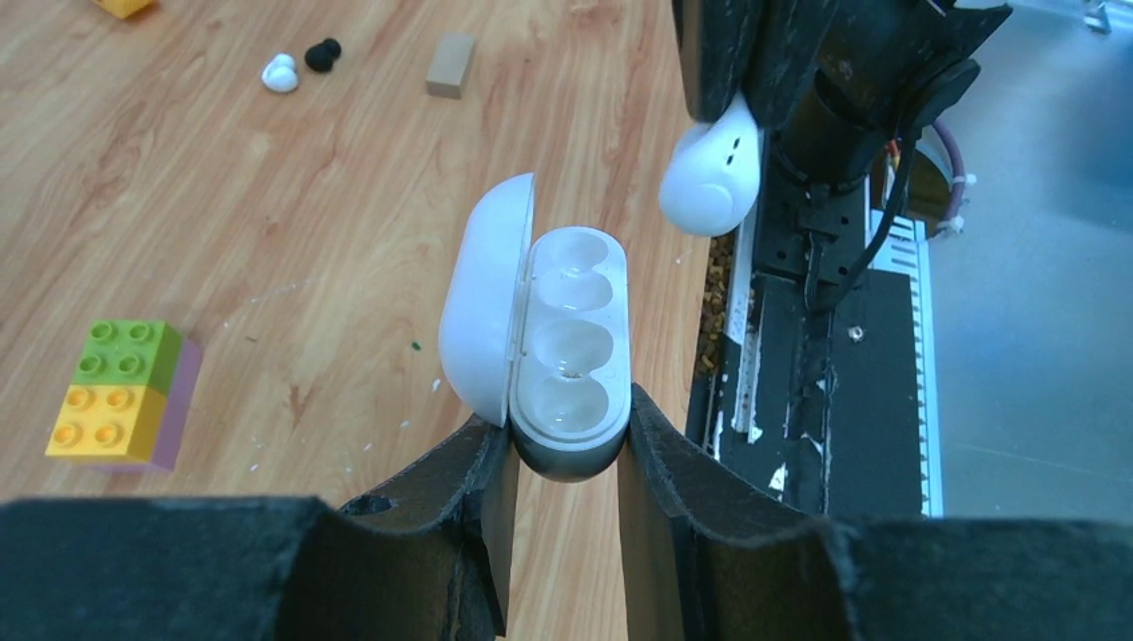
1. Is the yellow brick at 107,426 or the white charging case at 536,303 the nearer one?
the white charging case
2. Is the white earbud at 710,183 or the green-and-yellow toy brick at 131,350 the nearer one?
the white earbud
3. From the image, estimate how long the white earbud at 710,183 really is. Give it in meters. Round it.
0.02 m
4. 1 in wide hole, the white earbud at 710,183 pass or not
yes
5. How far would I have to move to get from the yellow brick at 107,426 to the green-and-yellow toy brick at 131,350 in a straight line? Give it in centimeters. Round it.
4 cm
